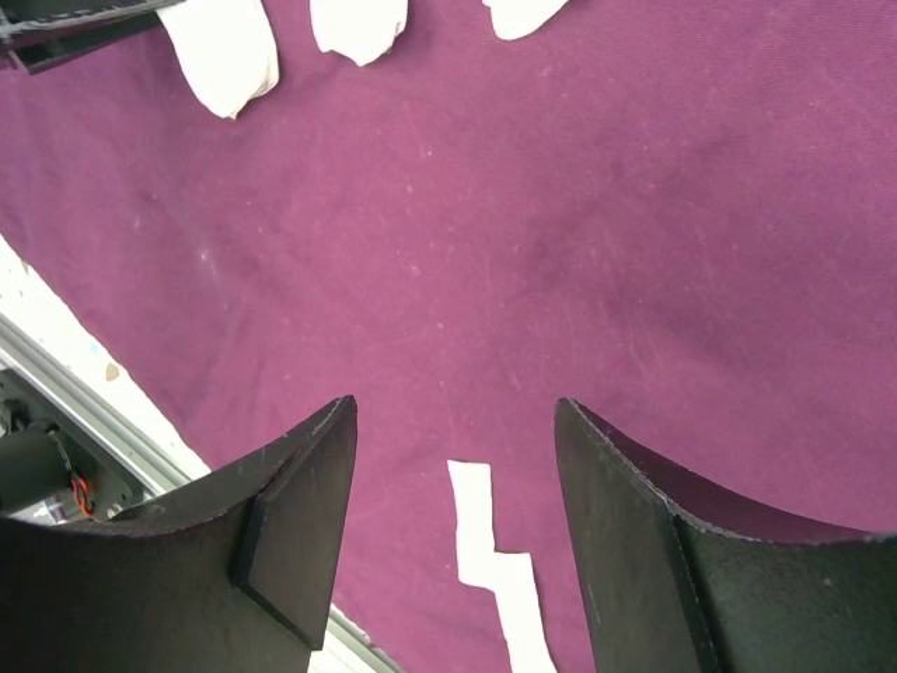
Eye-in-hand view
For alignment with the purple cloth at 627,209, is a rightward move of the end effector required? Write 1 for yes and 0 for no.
1
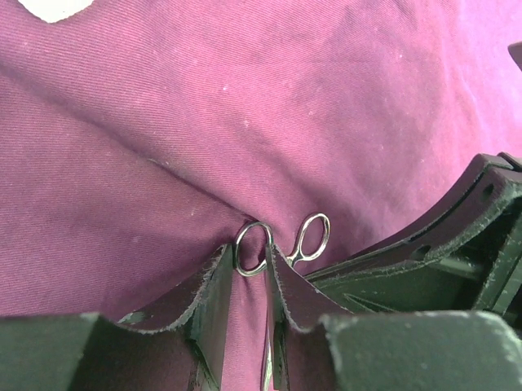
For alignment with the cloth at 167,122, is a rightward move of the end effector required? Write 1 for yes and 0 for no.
0
